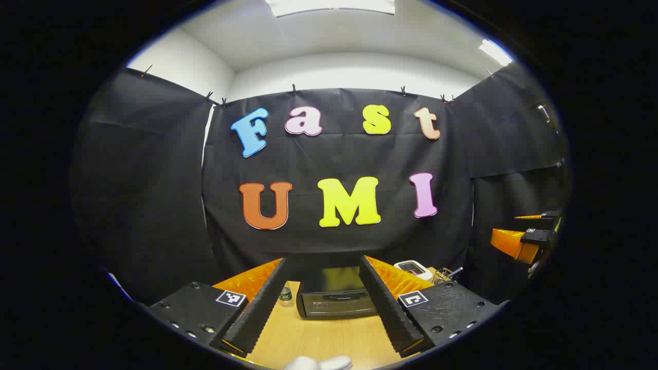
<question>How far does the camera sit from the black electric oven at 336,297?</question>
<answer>0.383m from the camera.</answer>
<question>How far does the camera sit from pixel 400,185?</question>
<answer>0.864m from the camera.</answer>
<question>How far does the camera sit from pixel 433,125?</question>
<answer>0.838m from the camera.</answer>
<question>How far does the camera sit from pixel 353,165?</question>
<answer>0.902m from the camera.</answer>
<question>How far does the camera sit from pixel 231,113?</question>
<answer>0.901m from the camera.</answer>
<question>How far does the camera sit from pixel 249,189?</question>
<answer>0.847m from the camera.</answer>
